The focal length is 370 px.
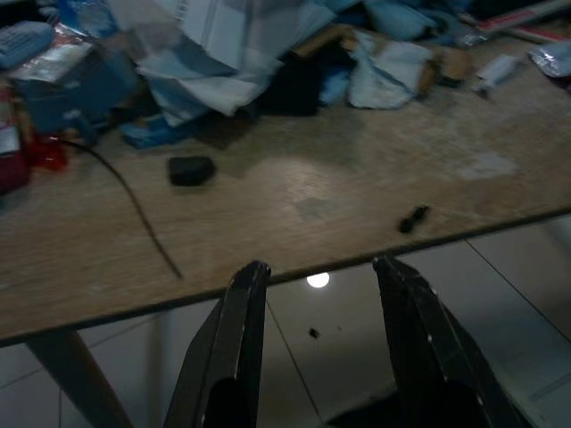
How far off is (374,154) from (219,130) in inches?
5.10

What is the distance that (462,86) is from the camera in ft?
0.94

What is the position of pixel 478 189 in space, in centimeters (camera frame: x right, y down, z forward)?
(11.6, -1.7, 22.0)

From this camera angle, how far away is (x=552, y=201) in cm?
20.6

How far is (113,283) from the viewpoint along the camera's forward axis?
21.7 cm

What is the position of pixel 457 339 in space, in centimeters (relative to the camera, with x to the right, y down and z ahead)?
(3.5, 2.6, 7.5)

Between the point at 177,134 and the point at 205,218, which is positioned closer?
the point at 205,218

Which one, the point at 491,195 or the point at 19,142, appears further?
the point at 19,142

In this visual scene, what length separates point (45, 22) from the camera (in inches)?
20.99

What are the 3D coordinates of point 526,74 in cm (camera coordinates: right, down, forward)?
(18.7, -11.3, 28.3)

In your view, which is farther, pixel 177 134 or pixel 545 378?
pixel 545 378

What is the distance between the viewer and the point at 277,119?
298 mm

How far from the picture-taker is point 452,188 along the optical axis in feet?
0.73

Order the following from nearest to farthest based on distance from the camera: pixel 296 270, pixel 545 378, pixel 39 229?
pixel 296 270
pixel 39 229
pixel 545 378

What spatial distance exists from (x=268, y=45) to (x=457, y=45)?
169 millimetres

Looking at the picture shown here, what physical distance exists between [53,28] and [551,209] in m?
0.61

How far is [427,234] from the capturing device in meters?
0.21

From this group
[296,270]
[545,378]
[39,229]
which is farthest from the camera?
[545,378]

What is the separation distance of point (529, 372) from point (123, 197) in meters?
0.94

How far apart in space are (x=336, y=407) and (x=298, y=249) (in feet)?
2.49

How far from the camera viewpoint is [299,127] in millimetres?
286

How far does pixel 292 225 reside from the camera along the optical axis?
0.23 m

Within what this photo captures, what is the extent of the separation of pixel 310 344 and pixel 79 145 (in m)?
0.78
